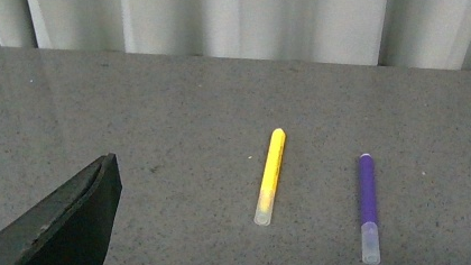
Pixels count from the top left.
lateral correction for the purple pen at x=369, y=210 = Right by 10.0 cm
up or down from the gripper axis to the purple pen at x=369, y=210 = Down
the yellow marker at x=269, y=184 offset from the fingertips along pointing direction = 25.9 cm
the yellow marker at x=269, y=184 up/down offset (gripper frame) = Down by 24.6 cm
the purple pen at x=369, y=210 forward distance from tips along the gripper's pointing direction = 22.8 cm
